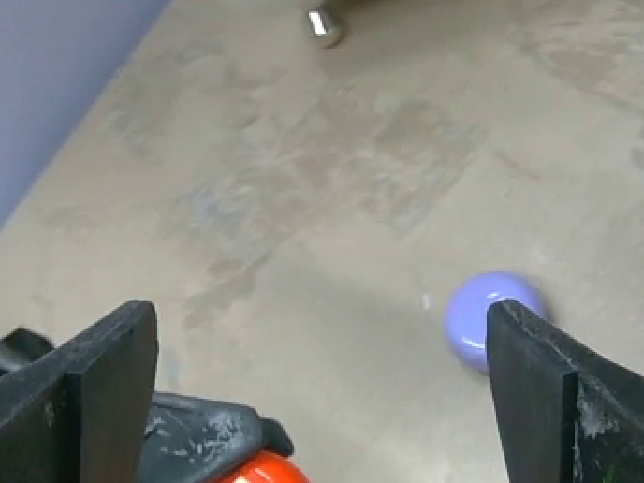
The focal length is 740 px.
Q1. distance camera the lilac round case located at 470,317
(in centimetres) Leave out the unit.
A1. 35.6

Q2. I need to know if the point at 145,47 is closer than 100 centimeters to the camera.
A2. Yes.

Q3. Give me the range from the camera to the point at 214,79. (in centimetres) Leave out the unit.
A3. 59.6

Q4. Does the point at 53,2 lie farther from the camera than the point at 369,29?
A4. Yes.

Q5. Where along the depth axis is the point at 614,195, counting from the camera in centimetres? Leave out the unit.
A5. 36.7

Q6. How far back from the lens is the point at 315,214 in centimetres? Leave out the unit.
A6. 46.9

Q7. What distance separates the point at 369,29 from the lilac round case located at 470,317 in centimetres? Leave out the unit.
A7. 25.5

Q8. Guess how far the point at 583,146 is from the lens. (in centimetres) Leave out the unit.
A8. 38.9

